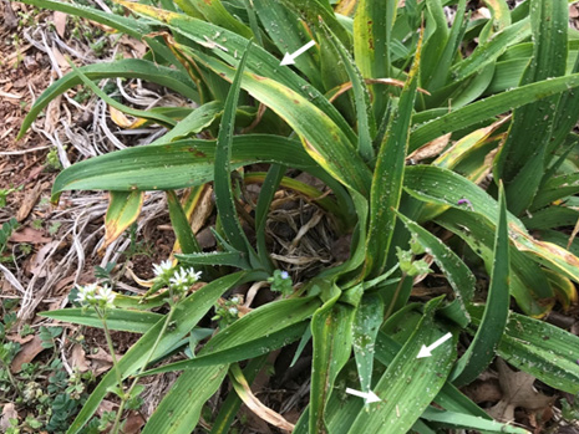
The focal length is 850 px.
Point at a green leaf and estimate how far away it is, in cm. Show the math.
Position in the image: (173, 164)
Endpoints: (54, 182), (303, 149)
Apparent size = √((303 - 54)² + (182 - 149)²) = 251 px
True size ≈ 15.5 cm
Depth = focal length × true size / apparent size = 850 × 15.5 / 251 = 52.5 cm
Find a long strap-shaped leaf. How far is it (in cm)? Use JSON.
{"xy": [570, 264], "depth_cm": 46.4}
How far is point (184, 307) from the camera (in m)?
0.53
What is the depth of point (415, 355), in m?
0.48
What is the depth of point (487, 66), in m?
0.59
